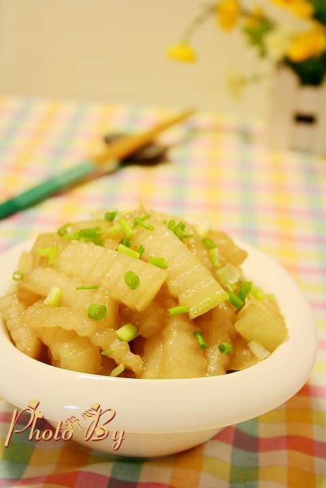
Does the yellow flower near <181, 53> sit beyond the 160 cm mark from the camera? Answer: no
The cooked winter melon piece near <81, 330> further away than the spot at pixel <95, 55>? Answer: no
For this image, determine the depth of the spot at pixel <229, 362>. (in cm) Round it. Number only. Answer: 34
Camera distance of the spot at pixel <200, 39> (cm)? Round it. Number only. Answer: 79
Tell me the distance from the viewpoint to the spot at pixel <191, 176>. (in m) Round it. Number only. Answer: 0.62
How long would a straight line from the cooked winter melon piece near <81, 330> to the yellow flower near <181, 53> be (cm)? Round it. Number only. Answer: 37
